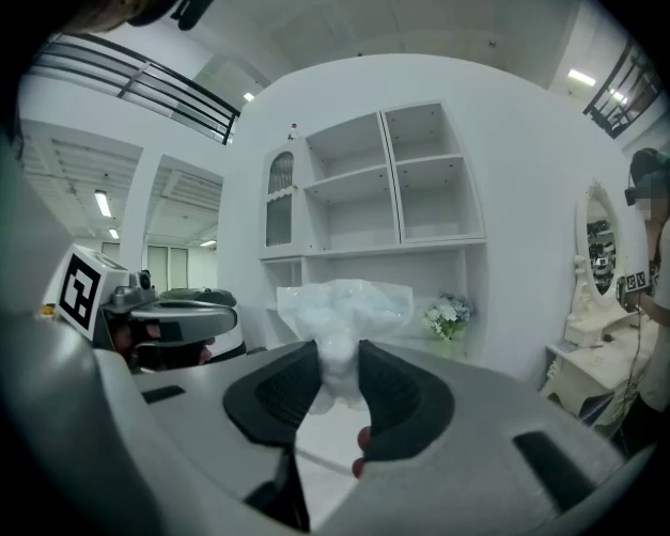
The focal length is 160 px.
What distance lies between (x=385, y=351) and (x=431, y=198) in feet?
2.723

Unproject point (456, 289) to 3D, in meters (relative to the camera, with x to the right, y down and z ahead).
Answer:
(0.567, 0.106, 0.638)

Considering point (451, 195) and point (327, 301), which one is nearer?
point (327, 301)

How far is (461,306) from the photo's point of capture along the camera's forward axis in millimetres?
496

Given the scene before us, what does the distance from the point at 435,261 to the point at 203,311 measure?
82.2cm

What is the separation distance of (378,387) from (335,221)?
0.888 metres

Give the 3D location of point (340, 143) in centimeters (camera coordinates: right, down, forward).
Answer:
(2.6, -70.5, 77.0)

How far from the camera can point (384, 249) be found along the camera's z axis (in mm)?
565

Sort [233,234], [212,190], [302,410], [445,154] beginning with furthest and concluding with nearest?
[212,190]
[233,234]
[445,154]
[302,410]

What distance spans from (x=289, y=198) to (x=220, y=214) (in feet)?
4.659

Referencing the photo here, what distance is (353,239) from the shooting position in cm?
85.7

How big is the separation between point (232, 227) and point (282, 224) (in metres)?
1.048

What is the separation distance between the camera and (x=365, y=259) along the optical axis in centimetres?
83.9

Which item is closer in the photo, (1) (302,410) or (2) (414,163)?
(1) (302,410)

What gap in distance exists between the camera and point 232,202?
1.461 meters

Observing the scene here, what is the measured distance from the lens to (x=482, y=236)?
404mm

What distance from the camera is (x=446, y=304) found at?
51.5 centimetres

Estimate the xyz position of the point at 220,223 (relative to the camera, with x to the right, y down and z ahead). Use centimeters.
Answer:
(-130.4, -49.5, 158.1)

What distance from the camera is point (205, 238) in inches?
179.34

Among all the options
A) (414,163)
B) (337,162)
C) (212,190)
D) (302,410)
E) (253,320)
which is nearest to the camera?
(302,410)

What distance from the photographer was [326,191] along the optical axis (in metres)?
0.750

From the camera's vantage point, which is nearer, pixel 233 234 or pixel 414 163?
pixel 414 163

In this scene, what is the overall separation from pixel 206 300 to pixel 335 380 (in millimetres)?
1127
